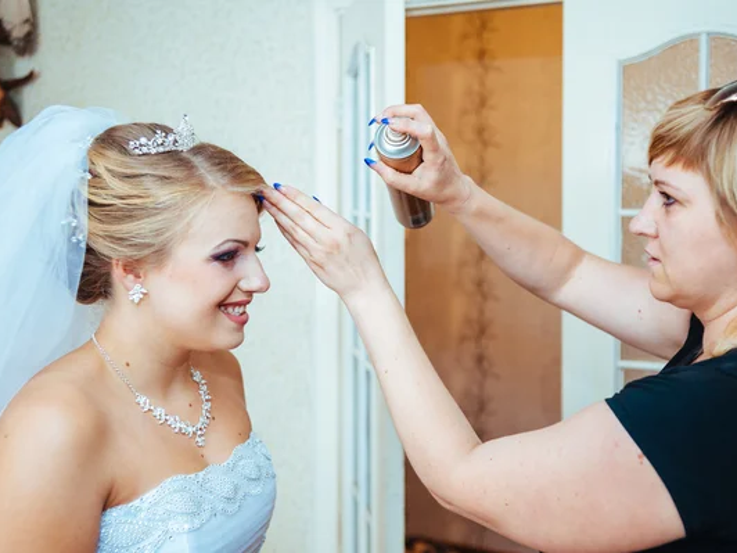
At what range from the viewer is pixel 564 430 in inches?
38.2

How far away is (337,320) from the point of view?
8.52 feet

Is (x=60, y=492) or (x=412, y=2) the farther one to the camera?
(x=412, y=2)

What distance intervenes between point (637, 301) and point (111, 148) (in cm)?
97

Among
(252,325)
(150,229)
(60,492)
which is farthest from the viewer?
(252,325)

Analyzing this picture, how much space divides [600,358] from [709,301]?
1.13 metres

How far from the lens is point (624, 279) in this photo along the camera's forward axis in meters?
1.45

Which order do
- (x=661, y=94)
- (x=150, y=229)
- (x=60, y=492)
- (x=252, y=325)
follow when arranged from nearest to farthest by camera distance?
(x=60, y=492), (x=150, y=229), (x=661, y=94), (x=252, y=325)

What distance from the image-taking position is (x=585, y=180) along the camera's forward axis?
2.17 m

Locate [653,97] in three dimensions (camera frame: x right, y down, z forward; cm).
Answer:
(79, -50, 214)

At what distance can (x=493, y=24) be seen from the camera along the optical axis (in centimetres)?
378

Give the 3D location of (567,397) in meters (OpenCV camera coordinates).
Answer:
(0.57, 0.35, 2.22)

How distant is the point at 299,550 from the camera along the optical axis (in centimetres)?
271

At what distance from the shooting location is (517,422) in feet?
12.4

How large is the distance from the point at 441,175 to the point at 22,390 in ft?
2.45

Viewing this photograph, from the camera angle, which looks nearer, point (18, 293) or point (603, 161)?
point (18, 293)

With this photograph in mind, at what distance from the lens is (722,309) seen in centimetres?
108

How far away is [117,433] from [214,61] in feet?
5.76

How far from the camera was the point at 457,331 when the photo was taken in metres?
3.86

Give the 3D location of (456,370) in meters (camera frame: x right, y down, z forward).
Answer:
(0.44, 0.47, 3.87)

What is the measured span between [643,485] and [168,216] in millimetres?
834

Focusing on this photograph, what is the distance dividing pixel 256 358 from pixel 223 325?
1394 mm

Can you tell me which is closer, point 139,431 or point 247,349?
point 139,431
